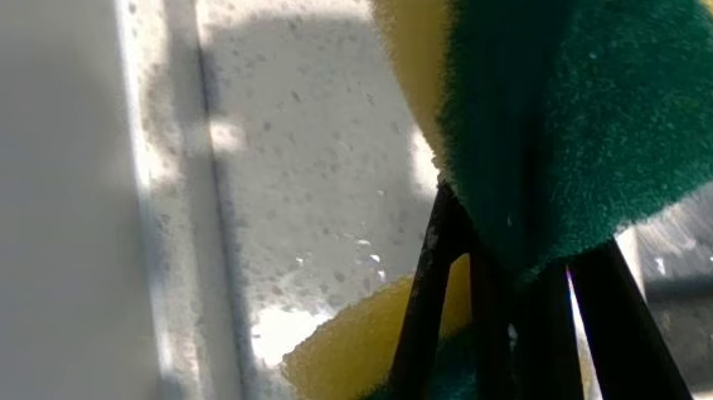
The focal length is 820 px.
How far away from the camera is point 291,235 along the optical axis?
310 mm

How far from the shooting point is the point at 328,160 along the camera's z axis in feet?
1.018

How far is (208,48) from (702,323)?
0.361 m

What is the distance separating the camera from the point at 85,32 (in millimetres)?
220

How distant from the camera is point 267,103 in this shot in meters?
0.312

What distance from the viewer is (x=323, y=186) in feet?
1.017

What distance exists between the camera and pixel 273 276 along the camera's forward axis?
1.016 feet

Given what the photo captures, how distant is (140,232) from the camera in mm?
237

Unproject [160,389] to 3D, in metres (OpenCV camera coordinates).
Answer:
(-0.056, 0.055, 0.242)

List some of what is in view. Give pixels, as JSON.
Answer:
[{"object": "yellow-green sponge", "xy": [570, 76]}]

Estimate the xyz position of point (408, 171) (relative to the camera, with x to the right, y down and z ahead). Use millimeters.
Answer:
(21, -11, 309)

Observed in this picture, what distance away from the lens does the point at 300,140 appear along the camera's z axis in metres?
0.311

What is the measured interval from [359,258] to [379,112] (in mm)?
56
